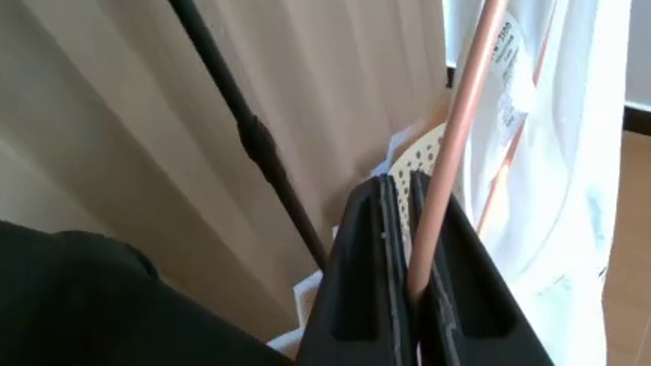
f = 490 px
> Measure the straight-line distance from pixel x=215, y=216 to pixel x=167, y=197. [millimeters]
Just about 121 millimeters.
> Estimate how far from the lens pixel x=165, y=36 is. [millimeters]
About 710 millimeters.
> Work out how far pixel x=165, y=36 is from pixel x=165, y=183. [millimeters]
~234 millimeters
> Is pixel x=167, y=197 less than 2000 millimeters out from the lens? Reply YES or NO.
YES
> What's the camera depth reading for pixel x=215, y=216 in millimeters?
926 millimeters.
